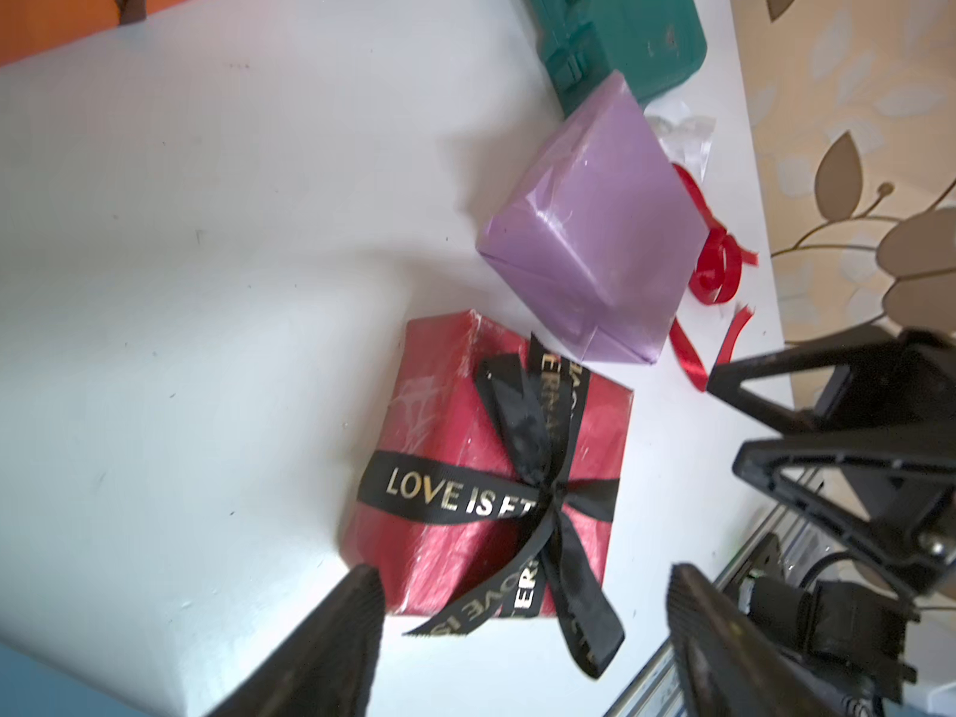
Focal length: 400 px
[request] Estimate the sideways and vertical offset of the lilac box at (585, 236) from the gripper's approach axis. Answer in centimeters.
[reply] 3.6 cm right, then 4.0 cm up
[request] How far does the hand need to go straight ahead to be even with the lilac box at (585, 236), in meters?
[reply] 0.184 m
